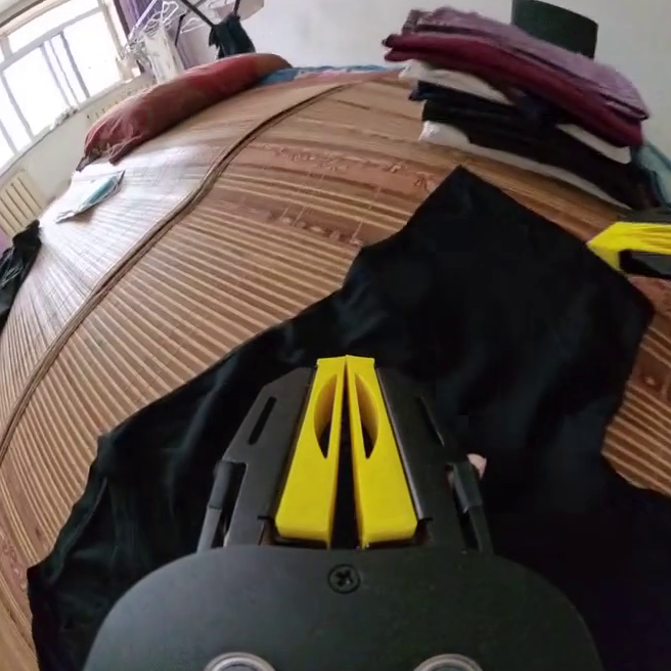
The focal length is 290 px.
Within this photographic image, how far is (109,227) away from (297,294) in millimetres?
424

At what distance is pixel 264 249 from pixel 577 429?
1.049 feet

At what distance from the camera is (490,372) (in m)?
0.188

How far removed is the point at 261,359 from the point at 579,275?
0.944ft

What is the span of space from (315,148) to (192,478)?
0.408 meters

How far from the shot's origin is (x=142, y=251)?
12.93 inches

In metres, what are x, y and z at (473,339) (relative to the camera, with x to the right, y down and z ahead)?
(0.103, 0.002, 0.201)

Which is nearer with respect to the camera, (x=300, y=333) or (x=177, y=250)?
(x=300, y=333)

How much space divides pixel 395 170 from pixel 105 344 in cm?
37.9

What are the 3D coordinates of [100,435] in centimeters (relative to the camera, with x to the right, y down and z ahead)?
(-21.8, 8.7, 20.4)

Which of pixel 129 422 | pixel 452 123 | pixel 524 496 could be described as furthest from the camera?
pixel 452 123

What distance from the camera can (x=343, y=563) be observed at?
4.5cm

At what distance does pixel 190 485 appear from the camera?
0.177 meters

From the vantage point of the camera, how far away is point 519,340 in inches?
7.56

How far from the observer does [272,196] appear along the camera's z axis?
1.068ft

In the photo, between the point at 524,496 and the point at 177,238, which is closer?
the point at 524,496

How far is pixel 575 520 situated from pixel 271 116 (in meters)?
0.661

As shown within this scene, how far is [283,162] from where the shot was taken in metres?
0.352

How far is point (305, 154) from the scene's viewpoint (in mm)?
350

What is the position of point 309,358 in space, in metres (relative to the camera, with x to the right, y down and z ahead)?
(-0.019, 0.017, 0.213)

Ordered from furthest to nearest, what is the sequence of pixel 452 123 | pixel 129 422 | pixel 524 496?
pixel 452 123, pixel 129 422, pixel 524 496

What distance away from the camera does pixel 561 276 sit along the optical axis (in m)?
0.206
